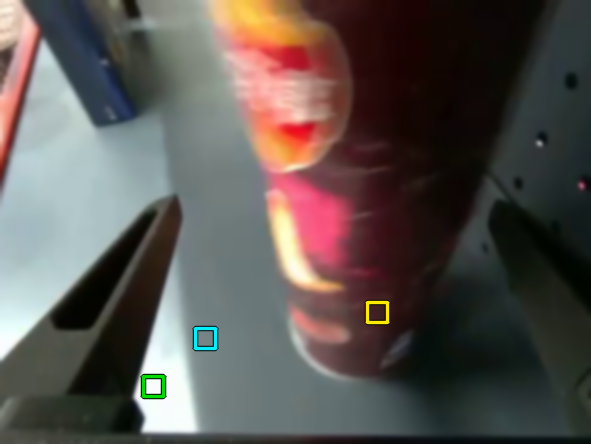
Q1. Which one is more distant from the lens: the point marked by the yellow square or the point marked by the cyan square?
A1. the point marked by the cyan square

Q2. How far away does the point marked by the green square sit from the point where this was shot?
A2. 0.223 metres

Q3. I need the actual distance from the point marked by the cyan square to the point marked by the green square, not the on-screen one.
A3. 0.036 metres

